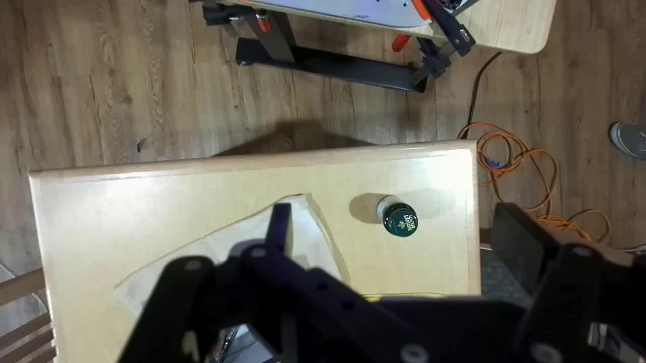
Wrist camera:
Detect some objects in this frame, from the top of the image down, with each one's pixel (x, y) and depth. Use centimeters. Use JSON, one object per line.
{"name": "orange extension cord", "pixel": [519, 152], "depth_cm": 137.6}
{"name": "green-lidded spice jar", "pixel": [398, 218], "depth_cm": 54.6}
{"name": "white cloth", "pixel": [311, 247], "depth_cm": 62.3}
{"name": "wooden chair", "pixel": [27, 343], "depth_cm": 86.5}

